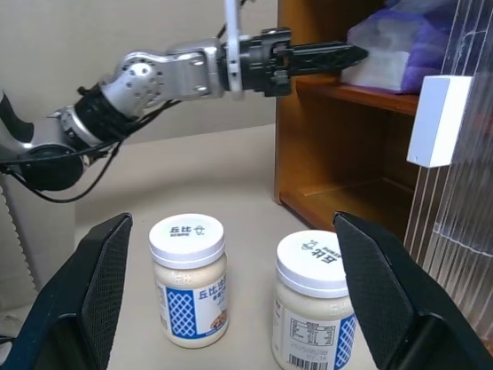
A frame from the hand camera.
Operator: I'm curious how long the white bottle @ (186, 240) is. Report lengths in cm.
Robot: It measures roughly 9.9 cm.
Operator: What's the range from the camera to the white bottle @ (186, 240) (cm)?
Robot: 23.9 cm.
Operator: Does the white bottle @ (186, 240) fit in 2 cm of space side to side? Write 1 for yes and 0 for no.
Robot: 0
